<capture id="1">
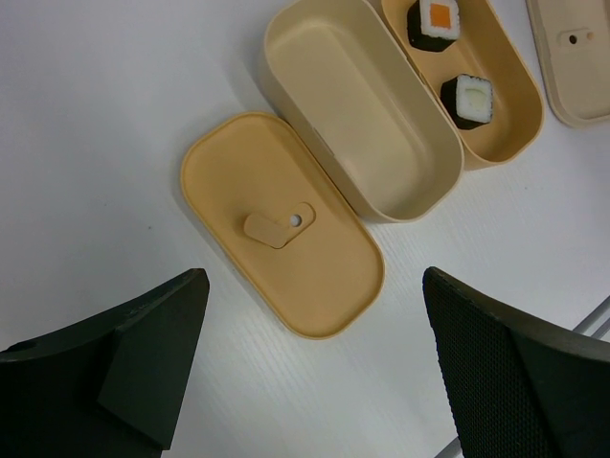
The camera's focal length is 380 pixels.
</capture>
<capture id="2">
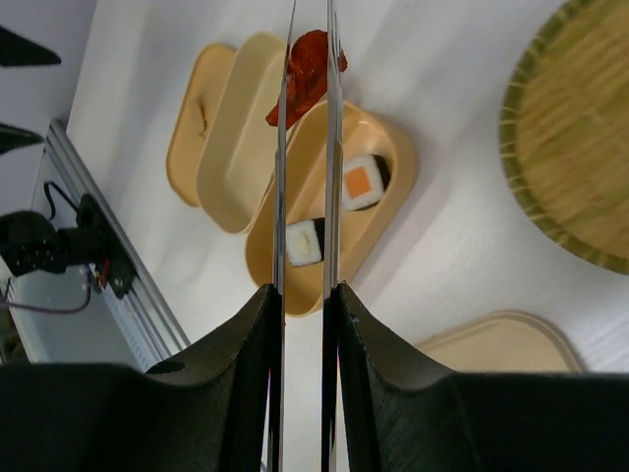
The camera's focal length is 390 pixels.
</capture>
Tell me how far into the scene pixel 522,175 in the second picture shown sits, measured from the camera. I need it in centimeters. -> 24.4 cm.
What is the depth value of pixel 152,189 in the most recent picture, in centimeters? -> 54.7 cm.
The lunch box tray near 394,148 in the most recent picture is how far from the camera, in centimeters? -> 27.1 cm.
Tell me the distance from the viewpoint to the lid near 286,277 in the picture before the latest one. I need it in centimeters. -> 29.7 cm.
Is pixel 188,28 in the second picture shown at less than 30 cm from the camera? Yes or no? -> No.
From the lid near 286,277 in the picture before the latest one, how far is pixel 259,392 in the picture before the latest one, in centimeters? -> 9.2 cm.
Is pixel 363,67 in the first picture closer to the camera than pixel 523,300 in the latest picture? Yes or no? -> No.
